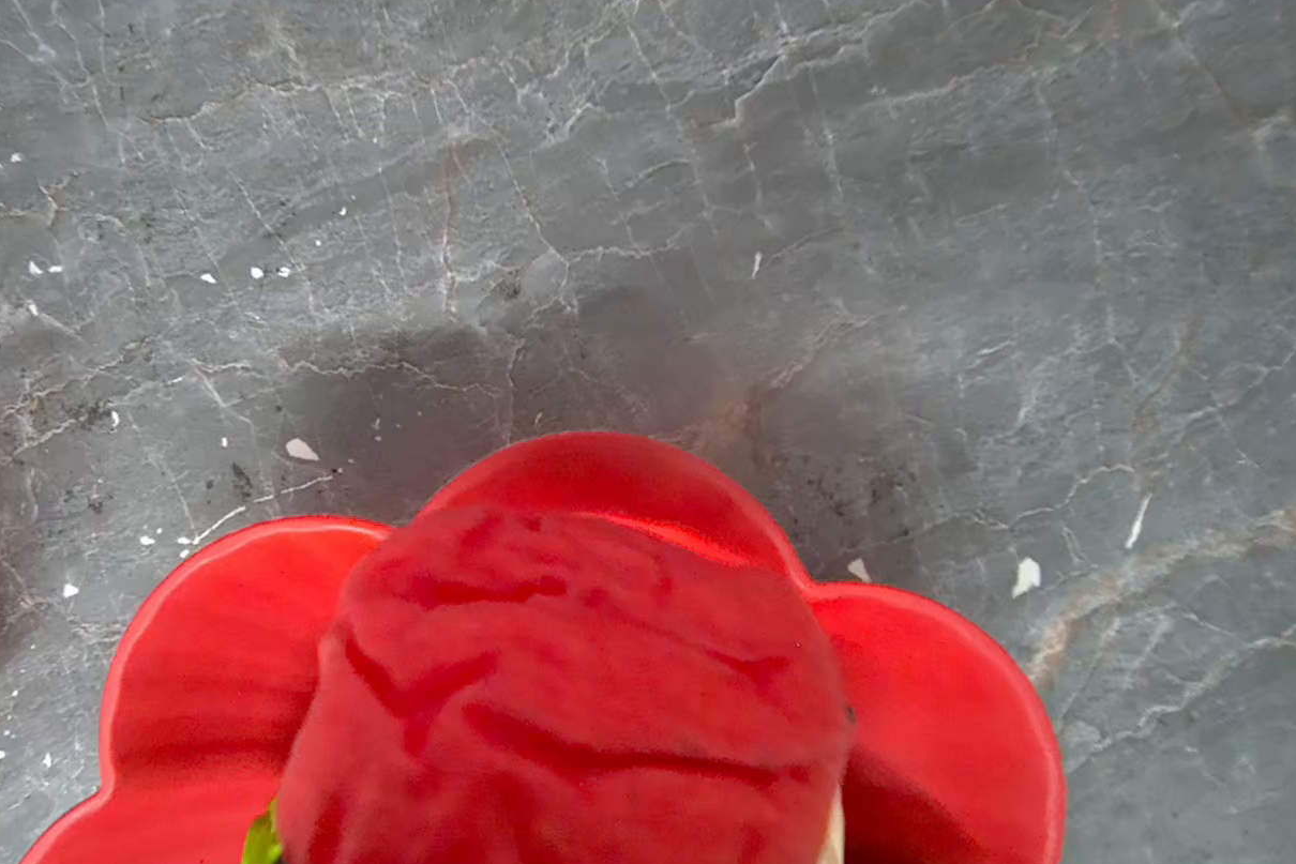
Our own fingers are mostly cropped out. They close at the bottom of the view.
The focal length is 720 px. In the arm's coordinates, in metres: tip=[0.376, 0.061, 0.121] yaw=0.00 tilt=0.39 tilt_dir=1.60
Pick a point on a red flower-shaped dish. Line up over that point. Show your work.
Red flower-shaped dish: at (190, 668)
Spot straight below the gripper: (545, 853)
Error right in the picture ≈ -0.082 m
Error up in the picture ≈ -0.003 m
Picture right, in the arm's axes = (cos(yaw), sin(yaw)) = (cos(0.00), sin(0.00)) = (1.000, 0.000)
Picture up, in the arm's axes = (-sin(yaw), cos(yaw)) = (0.000, 1.000)
Move = error right × picture right + error up × picture up = -0.082 × (1.000, 0.000) + (-0.003) × (0.000, 1.000) = (-0.082, -0.003) m
New position = tip + move = (0.376, 0.061) + (-0.082, -0.003) = (0.294, 0.058) m
Length of the move = √((-0.082)² + (-0.003)²) = 0.082 m
Lined up already (within 0.02 m)? 0.082 ≥ 0.02, so no
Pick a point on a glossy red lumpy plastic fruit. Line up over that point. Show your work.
Glossy red lumpy plastic fruit: at (571, 747)
Spot straight below the gripper: (545, 853)
Error right in the picture ≈ 0.003 m
Error up in the picture ≈ 0.024 m
Picture right, in the arm's axes = (cos(yaw), sin(yaw)) = (cos(0.00), sin(0.00)) = (1.000, 0.000)
Picture up, in the arm's axes = (-sin(yaw), cos(yaw)) = (0.000, 1.000)
Move = error right × picture right + error up × picture up = 0.003 × (1.000, 0.000) + 0.024 × (0.000, 1.000) = (0.003, 0.024) m
New position = tip + move = (0.376, 0.061) + (0.003, 0.024) = (0.379, 0.085) m
Length of the move = √(0.003² + 0.024²) = 0.024 m
Lined up already (within 0.02 m)? 0.024 ≥ 0.02, so no
